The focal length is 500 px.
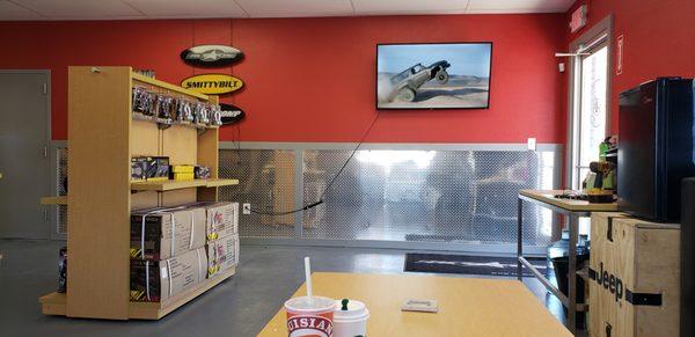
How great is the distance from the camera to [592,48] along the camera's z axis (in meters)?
4.92

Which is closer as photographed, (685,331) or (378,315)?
(378,315)

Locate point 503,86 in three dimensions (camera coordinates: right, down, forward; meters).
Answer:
(1.82, -0.96, 5.78)

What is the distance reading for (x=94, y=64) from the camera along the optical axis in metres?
6.29

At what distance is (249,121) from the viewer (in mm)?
6148

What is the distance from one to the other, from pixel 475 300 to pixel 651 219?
114 cm

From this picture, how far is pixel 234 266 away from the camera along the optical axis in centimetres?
452

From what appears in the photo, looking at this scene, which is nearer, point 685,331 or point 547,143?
point 685,331

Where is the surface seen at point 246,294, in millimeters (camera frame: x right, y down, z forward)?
(-811, 1010, 3965)

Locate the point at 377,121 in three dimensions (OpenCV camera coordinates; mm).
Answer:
(356, -572, 5969)

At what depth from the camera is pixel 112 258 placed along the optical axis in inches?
131

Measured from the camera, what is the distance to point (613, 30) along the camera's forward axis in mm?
4172

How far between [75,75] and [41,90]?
3.64 meters

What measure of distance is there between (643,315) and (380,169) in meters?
4.09

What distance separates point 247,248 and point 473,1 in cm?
380

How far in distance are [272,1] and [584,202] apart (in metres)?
4.02

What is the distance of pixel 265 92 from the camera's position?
6.12 meters

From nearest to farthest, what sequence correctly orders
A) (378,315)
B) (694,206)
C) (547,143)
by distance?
(378,315)
(694,206)
(547,143)

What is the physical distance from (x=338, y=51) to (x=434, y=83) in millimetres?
1225

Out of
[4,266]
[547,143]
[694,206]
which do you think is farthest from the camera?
[547,143]

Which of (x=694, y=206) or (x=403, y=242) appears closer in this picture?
(x=694, y=206)

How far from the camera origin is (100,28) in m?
6.32

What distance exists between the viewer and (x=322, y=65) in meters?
6.03
